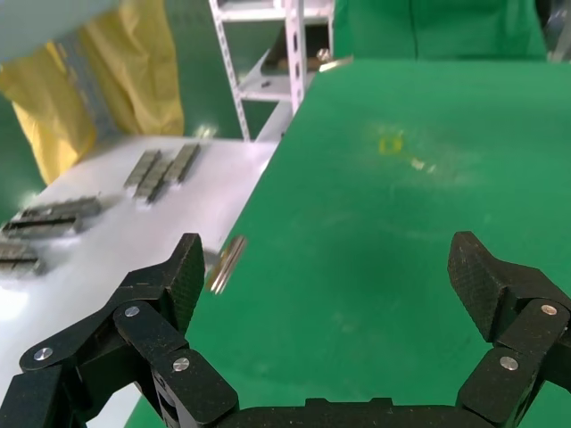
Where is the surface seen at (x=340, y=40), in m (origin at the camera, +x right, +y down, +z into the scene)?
(0.184, -0.577, 1.289)

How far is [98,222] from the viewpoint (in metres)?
0.666

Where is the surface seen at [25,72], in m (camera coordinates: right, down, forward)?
(-0.458, -0.250, 0.698)

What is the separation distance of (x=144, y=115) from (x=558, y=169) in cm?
75.9

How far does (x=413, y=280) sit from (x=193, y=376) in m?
0.328

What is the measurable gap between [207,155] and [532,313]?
72.8 cm

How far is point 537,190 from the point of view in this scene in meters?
0.443

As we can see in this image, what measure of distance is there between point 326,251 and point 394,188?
0.431 feet

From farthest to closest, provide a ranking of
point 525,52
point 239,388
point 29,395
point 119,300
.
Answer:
1. point 525,52
2. point 239,388
3. point 119,300
4. point 29,395

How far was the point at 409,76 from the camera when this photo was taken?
0.680m

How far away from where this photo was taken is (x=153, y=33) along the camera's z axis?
77.6 cm

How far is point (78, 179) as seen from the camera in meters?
0.761

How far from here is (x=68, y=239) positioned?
2.104 ft

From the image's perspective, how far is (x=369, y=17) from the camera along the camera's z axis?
122.4 cm

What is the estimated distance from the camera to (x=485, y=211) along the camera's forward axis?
1.410 feet

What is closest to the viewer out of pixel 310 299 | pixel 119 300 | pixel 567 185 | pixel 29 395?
pixel 29 395

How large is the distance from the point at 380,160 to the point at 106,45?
23.07 inches

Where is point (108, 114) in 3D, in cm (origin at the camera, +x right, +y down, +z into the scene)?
(-38.6, -21.7, 86.0)

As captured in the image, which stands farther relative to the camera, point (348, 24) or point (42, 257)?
point (348, 24)

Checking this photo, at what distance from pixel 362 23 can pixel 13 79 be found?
3.215 ft

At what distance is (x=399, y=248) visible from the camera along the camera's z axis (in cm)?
40.6

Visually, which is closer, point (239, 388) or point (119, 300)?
point (119, 300)

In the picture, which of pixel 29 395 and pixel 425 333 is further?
pixel 425 333
